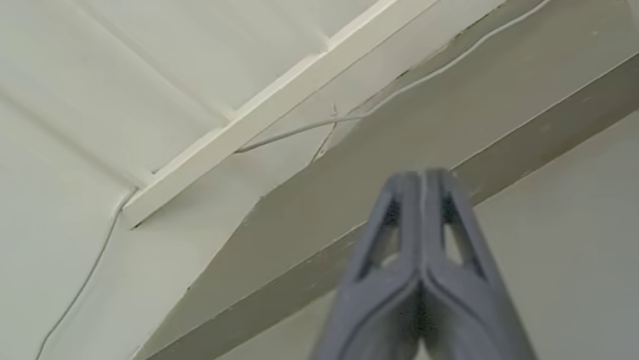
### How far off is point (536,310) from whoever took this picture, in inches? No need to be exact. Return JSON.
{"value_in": 25}

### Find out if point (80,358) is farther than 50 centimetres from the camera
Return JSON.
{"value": true}

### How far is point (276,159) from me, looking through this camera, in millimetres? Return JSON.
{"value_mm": 1153}

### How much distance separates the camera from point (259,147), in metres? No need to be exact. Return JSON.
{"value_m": 1.14}

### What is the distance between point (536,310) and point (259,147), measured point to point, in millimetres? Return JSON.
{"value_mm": 641}

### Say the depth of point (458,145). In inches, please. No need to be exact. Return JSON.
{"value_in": 31}

